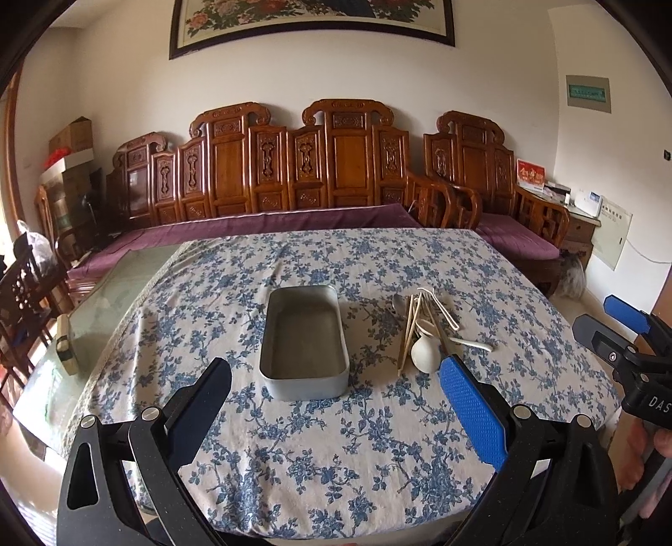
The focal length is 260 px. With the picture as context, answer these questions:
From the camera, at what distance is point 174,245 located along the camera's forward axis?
0.796m

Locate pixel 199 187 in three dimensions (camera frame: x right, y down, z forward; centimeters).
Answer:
(-81.7, -59.3, 131.6)

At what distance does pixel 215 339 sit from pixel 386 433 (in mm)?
332

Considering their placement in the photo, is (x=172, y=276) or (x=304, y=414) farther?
(x=172, y=276)

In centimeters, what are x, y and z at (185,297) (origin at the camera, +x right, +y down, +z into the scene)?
(-35.5, 2.7, 53.8)

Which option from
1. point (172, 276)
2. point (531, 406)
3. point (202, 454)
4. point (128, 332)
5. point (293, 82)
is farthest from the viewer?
point (293, 82)

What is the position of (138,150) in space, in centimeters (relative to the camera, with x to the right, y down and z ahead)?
(-131.2, -90.5, 116.4)

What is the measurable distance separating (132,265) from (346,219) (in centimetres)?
96.4

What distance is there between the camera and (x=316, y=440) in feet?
0.937

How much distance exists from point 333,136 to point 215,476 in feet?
4.913

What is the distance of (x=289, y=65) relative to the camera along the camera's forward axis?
1.067m

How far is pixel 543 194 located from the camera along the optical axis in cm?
129.9

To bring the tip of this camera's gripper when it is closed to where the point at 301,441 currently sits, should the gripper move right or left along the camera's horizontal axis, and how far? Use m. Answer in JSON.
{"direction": "left", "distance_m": 0.043}

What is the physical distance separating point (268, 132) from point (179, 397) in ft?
4.940

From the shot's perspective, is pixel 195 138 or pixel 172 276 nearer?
pixel 172 276

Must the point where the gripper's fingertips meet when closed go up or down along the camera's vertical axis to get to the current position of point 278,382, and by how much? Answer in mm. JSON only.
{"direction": "down", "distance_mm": 87}

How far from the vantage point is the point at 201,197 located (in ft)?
4.375

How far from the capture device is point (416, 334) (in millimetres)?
443

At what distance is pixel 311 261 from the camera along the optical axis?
665mm

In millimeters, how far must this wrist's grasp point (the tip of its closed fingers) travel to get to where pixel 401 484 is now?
234

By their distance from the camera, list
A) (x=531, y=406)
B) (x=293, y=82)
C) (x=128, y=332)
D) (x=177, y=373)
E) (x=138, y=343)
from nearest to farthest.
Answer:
(x=531, y=406), (x=177, y=373), (x=138, y=343), (x=128, y=332), (x=293, y=82)

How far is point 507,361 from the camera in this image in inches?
14.53

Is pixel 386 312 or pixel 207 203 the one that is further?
pixel 207 203

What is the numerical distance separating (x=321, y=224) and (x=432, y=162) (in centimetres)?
79.9

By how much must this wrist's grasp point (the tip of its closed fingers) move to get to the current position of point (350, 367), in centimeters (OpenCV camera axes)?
(2.3, 9.1, 25.7)

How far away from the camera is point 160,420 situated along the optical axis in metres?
0.062

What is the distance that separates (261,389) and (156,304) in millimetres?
376
